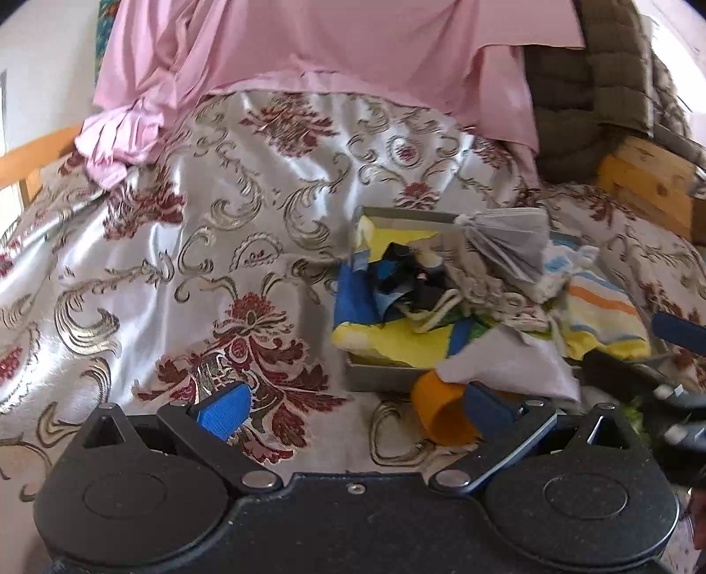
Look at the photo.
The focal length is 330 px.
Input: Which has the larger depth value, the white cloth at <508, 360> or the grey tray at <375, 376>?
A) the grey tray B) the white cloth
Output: A)
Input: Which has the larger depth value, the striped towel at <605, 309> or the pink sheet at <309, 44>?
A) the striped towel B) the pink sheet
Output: B)
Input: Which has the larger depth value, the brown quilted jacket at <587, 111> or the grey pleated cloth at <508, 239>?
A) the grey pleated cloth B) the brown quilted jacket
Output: B)
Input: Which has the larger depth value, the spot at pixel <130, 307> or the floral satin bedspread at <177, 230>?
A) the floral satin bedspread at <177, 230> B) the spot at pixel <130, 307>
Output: A)
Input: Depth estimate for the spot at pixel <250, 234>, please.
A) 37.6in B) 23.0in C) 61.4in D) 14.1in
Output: D)
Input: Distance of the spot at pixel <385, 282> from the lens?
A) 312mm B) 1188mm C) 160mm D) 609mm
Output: A)
